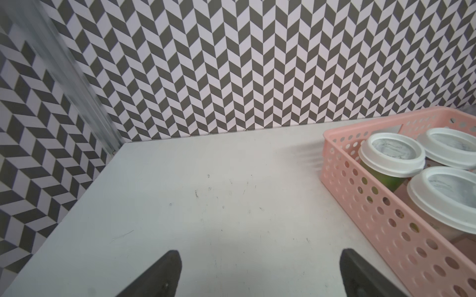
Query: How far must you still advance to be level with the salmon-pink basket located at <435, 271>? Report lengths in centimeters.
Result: The salmon-pink basket located at <435, 271> is 1.7 centimeters ahead.
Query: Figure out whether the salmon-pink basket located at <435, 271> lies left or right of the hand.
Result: Right.
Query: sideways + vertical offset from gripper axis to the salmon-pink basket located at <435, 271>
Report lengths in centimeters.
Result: To line the gripper up with the salmon-pink basket located at <435, 271> in its own frame, it should move 14.7 centimeters to the right and 4.7 centimeters down.
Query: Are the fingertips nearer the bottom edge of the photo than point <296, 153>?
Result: Yes.
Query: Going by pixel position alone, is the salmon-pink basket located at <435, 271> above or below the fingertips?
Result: The salmon-pink basket located at <435, 271> appears below the fingertips in the 2D image.
